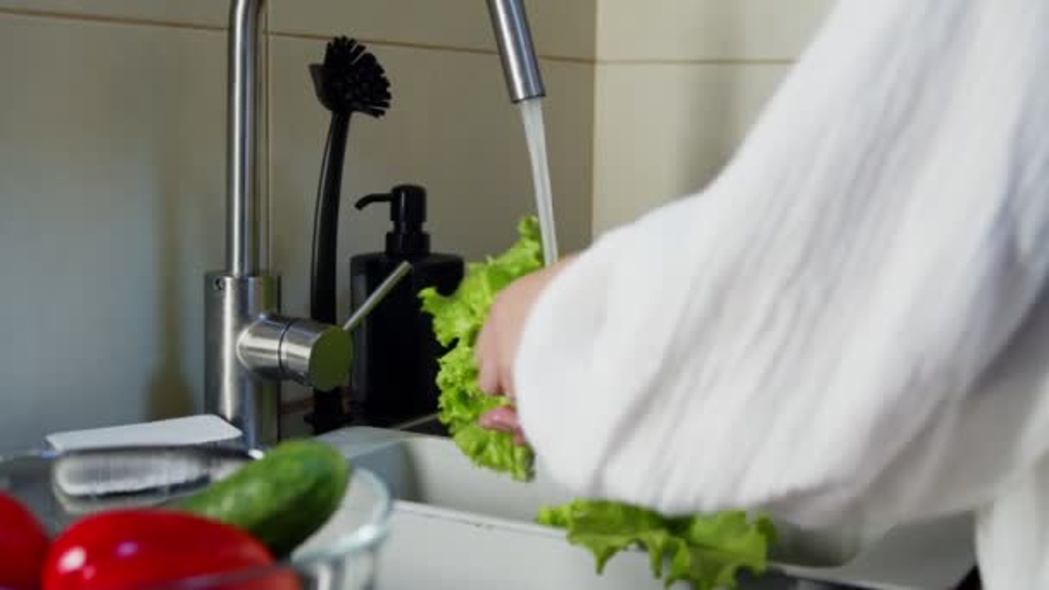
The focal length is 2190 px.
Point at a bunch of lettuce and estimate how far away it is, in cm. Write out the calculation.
Position in the image: (461, 356)
Opposite edges: (475, 463), (527, 218)
Size in the image = sqrt((527 - 475)**2 + (463 - 218)**2) = 250 px
Actual size ~ 16.4 cm
Depth = focal length * actual size / size in the image = 2190 * 16.4 / 250 = 143.7 cm
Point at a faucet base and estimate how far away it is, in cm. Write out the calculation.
Position in the image: (226, 363)
Opposite edges: (230, 275), (249, 447)
Size in the image = sqrt((249 - 230)**2 + (447 - 275)**2) = 173 px
Actual size ~ 11.6 cm
Depth = focal length * actual size / size in the image = 2190 * 11.6 / 173 = 146.8 cm
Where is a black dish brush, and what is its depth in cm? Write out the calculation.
Position in the image: (342, 99)
Opposite edges: (318, 433), (349, 40)
Size in the image = sqrt((349 - 318)**2 + (433 - 40)**2) = 394 px
Actual size ~ 27.8 cm
Depth = focal length * actual size / size in the image = 2190 * 27.8 / 394 = 154.5 cm
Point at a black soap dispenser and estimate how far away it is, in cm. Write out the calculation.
Position in the image: (399, 316)
Opposite edges: (390, 425), (409, 185)
Size in the image = sqrt((409 - 390)**2 + (425 - 185)**2) = 241 px
Actual size ~ 17.5 cm
Depth = focal length * actual size / size in the image = 2190 * 17.5 / 241 = 159.0 cm
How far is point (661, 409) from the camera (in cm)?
103.4
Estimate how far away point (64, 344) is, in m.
1.454
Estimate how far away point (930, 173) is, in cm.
101.3
